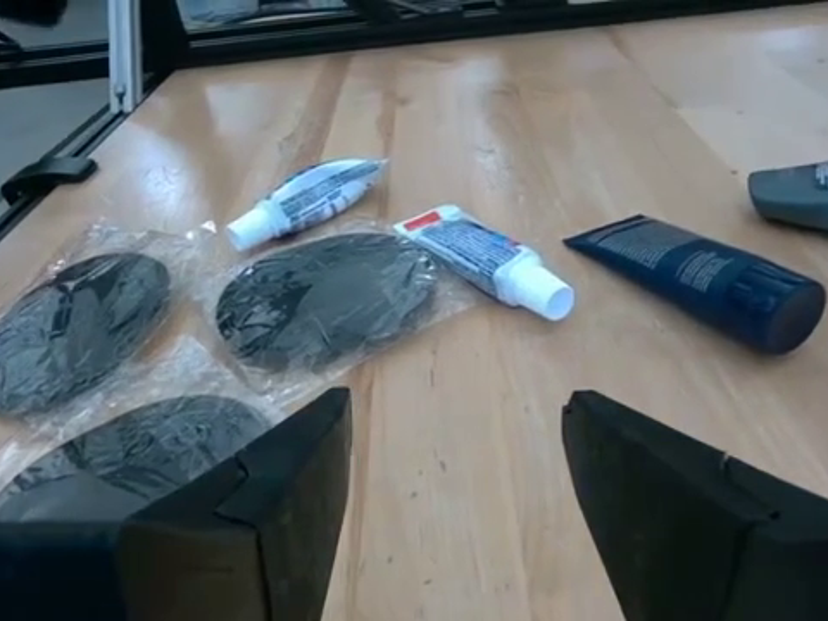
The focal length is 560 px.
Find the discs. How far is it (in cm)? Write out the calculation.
Position in the image: (323, 295)
Edges: (227, 341), (432, 255)
Span in the image = sqrt((432 - 227)**2 + (341 - 255)**2) = 222 px
Physical span ~ 9.8 cm
Distance = focal length * physical span / span in the image = 560 * 9.8 / 222 = 24.7 cm
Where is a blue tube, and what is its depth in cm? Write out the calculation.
Position in the image: (701, 276)
Edges: (584, 232), (814, 326)
Span in the image = sqrt((814 - 584)**2 + (326 - 232)**2) = 248 px
Physical span ~ 9.7 cm
Distance = focal length * physical span / span in the image = 560 * 9.7 / 248 = 21.9 cm
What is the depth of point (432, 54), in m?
0.519
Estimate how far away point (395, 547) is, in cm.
16.5
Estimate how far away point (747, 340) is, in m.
0.198
